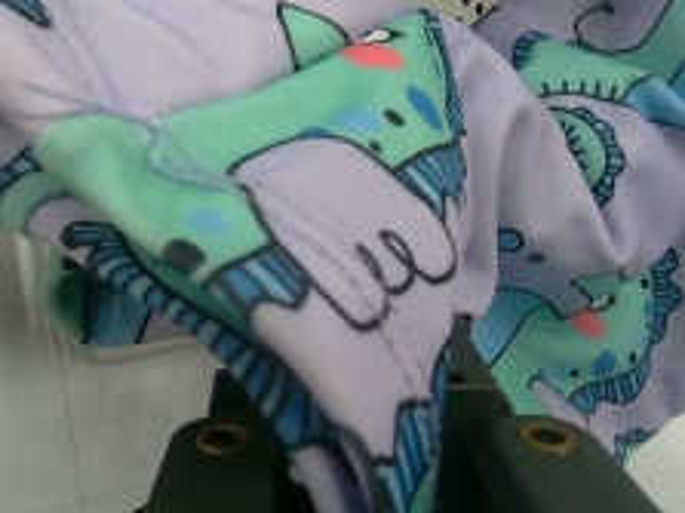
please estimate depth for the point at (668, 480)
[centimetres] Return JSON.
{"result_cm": 27.8}

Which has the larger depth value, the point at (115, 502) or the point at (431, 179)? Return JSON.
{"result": "point at (115, 502)"}

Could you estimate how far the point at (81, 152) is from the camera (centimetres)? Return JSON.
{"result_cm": 6.6}

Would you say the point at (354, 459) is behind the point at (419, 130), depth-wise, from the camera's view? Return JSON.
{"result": false}

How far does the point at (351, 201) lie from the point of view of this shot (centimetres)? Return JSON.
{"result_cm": 8.0}

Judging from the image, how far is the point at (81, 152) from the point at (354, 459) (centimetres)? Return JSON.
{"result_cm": 4.2}

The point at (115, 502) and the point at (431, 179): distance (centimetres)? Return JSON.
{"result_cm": 20.0}

